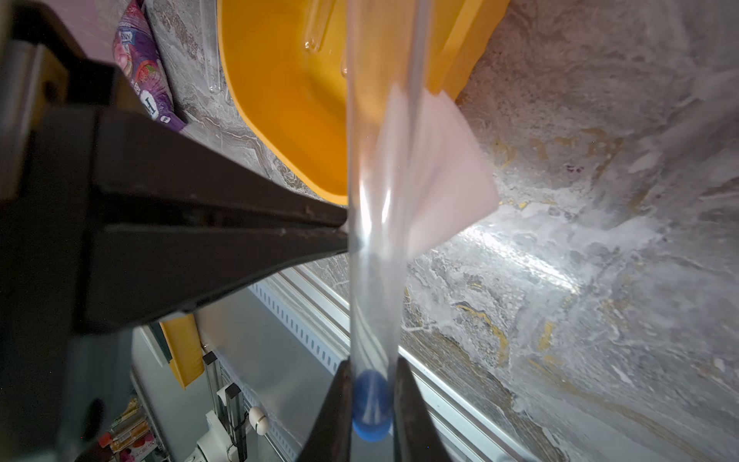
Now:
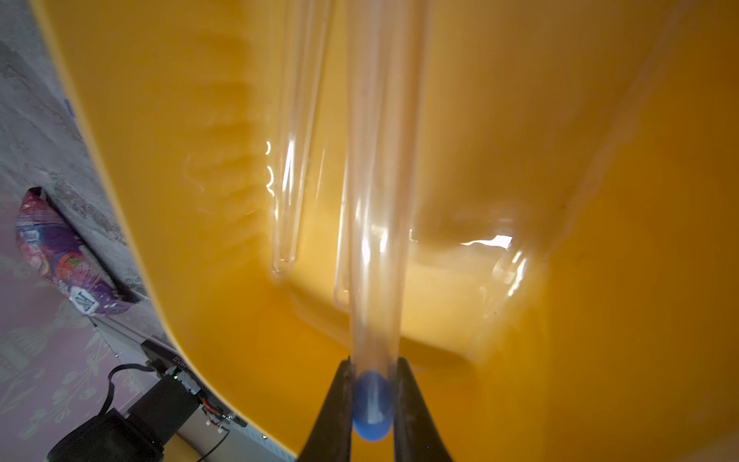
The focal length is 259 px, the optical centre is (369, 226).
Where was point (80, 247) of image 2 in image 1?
[157, 60]
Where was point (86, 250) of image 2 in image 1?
[160, 65]
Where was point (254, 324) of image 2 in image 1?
[275, 85]
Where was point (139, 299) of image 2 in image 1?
[188, 121]
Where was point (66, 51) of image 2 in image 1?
out of view
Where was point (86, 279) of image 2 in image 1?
[155, 86]
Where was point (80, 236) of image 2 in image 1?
[159, 52]
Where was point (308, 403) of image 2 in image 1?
[297, 138]
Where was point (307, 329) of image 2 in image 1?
[312, 110]
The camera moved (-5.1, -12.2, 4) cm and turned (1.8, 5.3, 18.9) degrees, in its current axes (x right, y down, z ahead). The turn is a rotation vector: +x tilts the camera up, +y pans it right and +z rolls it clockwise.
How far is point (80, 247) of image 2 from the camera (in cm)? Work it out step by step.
Same point in image 1: (157, 60)
Lens distortion: small, but non-square pixels can throw off triangulation
Depth by eye ≈ 31.4 cm
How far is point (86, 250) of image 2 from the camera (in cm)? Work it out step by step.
Same point in image 1: (160, 65)
Lens distortion: small, but non-square pixels can throw off triangulation
Depth by eye ≈ 31.8 cm
